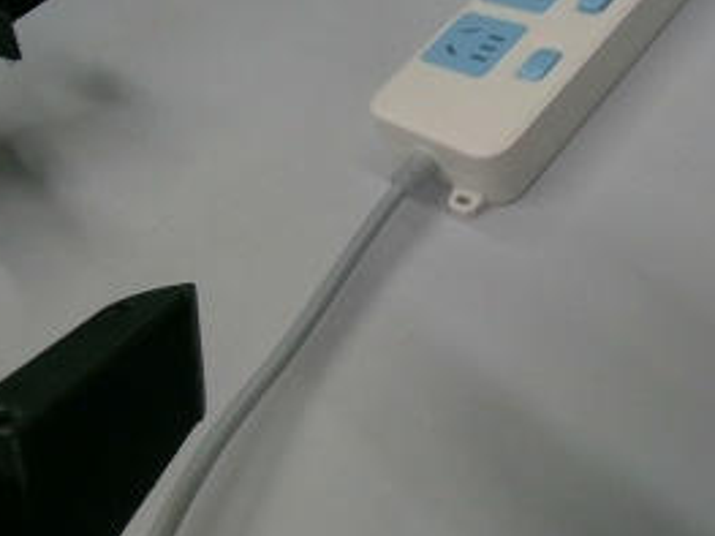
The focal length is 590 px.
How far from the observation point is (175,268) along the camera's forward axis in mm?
276

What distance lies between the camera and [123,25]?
0.437 meters

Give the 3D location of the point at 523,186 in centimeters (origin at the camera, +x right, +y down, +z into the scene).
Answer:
(6.4, -3.1, 22.0)

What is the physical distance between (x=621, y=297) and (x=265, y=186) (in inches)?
6.64

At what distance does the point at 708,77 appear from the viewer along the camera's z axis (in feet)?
0.726

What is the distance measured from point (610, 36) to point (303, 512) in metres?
0.203

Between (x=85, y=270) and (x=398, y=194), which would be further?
(x=85, y=270)

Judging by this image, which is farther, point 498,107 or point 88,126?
point 88,126

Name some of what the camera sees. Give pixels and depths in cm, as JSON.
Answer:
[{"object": "power strip", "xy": [542, 47], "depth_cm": 22.3}]

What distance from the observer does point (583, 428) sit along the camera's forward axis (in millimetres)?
169

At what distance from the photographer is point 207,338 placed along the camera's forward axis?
0.802ft

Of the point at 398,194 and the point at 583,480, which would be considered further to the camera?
the point at 398,194

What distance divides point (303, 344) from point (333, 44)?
185 millimetres

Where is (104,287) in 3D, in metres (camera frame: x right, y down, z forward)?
(-0.115, 0.009, 0.286)

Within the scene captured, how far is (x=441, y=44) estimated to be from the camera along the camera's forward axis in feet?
0.809

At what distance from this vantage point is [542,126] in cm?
21.0

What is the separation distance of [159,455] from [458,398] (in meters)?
0.122

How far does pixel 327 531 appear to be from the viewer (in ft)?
0.603
